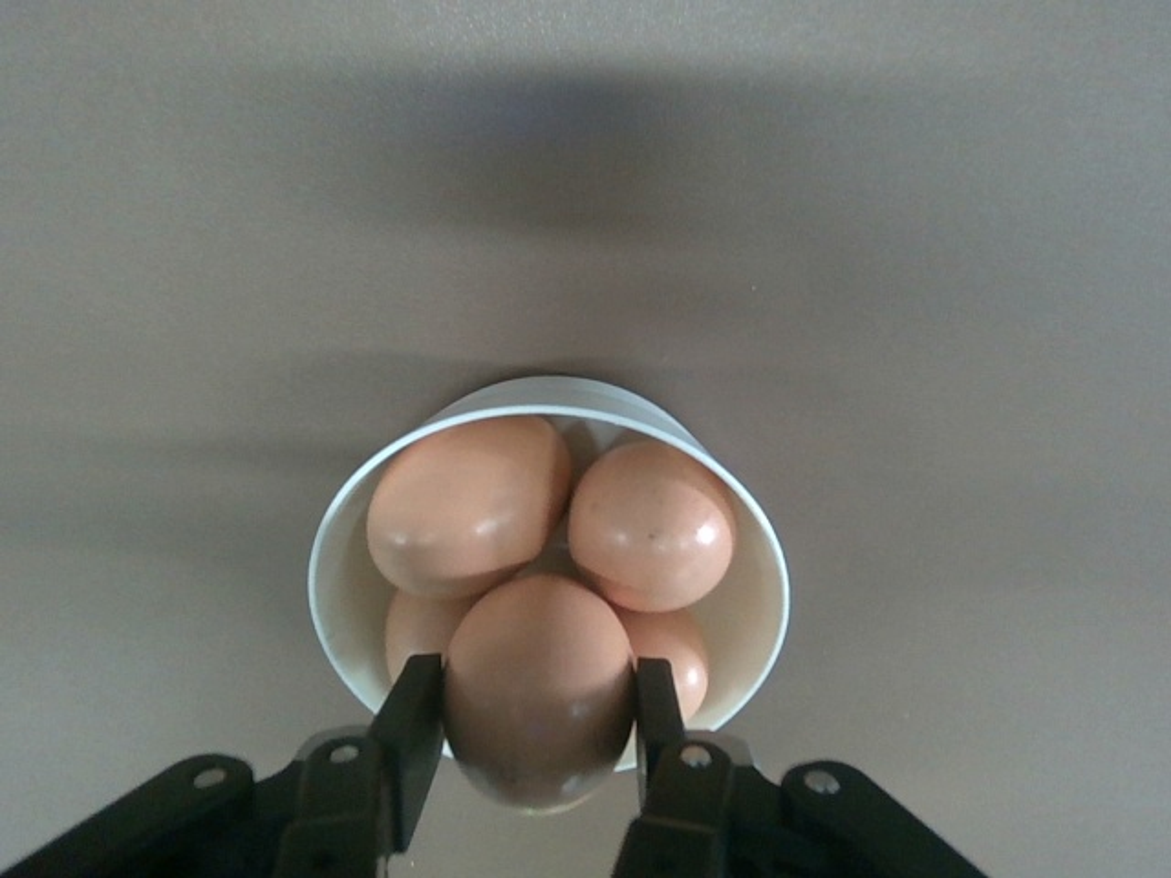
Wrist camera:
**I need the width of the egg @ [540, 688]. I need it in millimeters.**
roughly 38 millimeters

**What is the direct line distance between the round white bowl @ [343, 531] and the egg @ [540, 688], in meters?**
roughly 0.068 meters

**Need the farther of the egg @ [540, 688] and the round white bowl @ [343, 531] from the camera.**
the round white bowl

